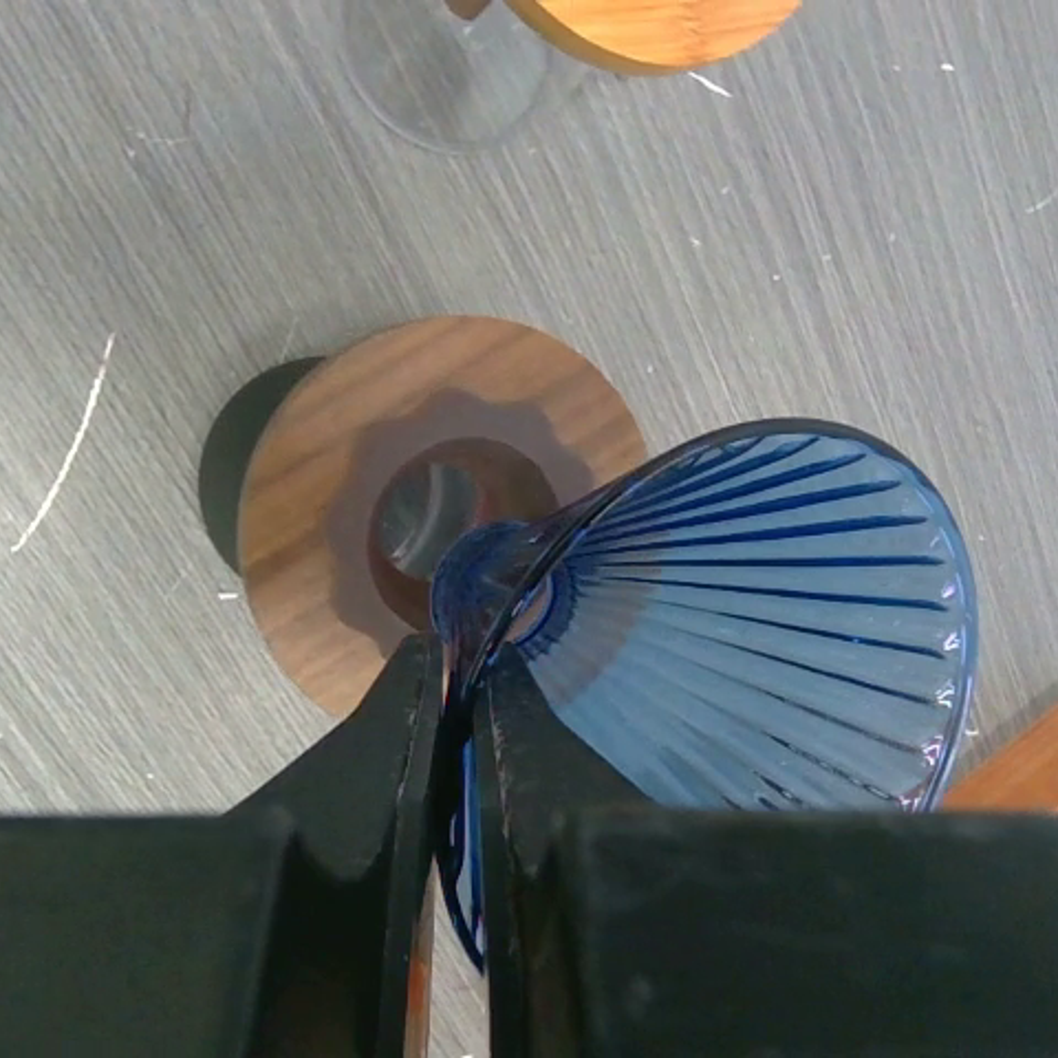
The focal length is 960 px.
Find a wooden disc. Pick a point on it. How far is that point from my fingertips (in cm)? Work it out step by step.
Where the fingertips would meet: pixel (453, 657), depth ≈ 14.9 cm
Wooden disc: pixel (461, 391), depth ≈ 21.0 cm
Forward = object depth − fingertip depth = 21.0 − 14.9 = 6.1 cm
Right of the fingertips ≈ 0.0 cm
Down from the fingertips ≈ -5.1 cm
Total distance = √(forward² + right² + down²) = √(6.1² + 0.0² + (-5.1)²) = 8.0 cm
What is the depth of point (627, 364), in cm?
38.3
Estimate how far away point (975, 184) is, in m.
0.427
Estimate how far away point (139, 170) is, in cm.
31.0
